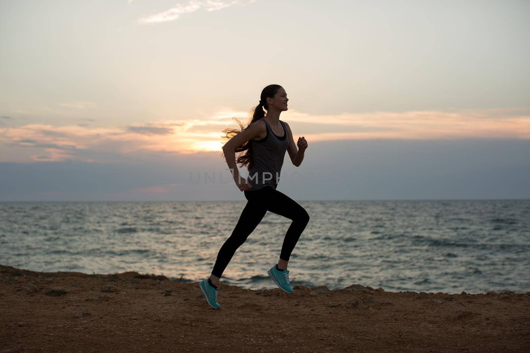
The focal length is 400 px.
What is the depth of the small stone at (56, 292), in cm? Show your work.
Edges: (45, 292), (67, 292)
Real size: about 27.9 cm
Apparent size = 67 - 45 = 22 px
Depth = focal length * real size / apparent size = 400 * 27.9 / 22 = 507.3 cm
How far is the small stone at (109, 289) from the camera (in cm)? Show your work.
Edges: (100, 290), (119, 290)
Real size: about 24.7 cm
Apparent size = 119 - 100 = 19 px
Depth = focal length * real size / apparent size = 400 * 24.7 / 19 = 520.0 cm
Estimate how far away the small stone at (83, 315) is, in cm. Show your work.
Edges: (74, 315), (91, 313)
Real size: about 17.2 cm
Apparent size = sqrt((91 - 74)^2 + (315 - 313)^2) = 17 px
Depth = focal length * real size / apparent size = 400 * 17.2 / 17 = 404.7 cm
